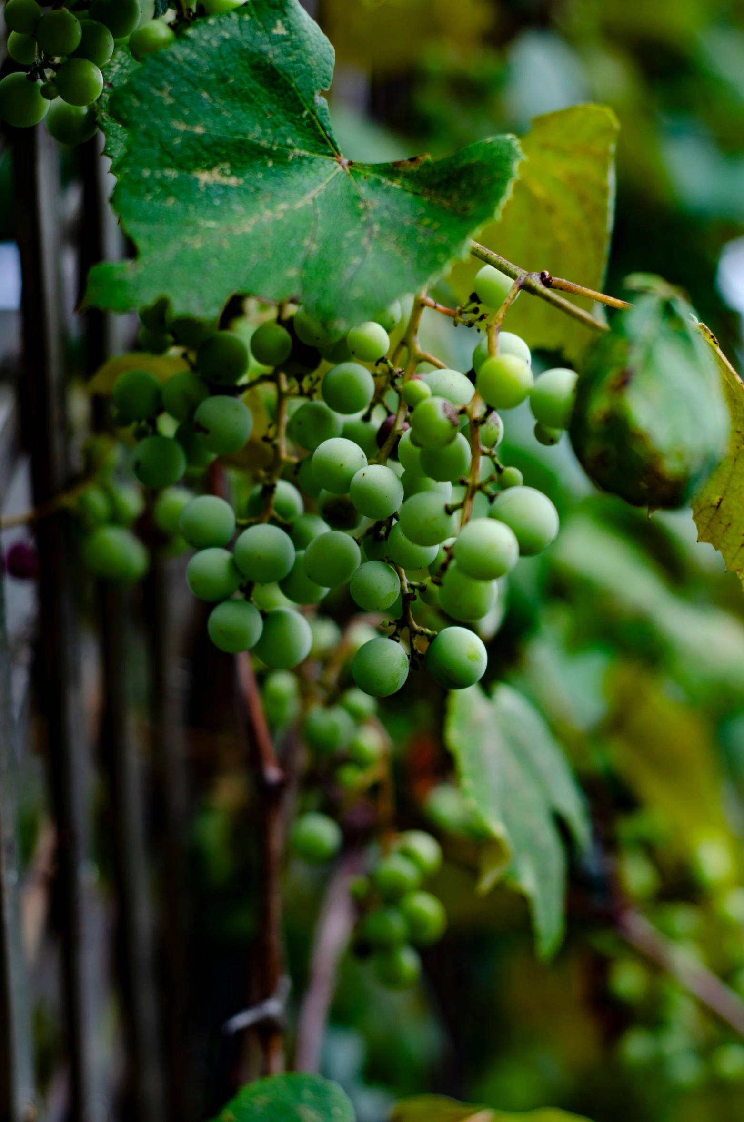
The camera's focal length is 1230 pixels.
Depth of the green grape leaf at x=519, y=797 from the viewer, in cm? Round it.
37cm

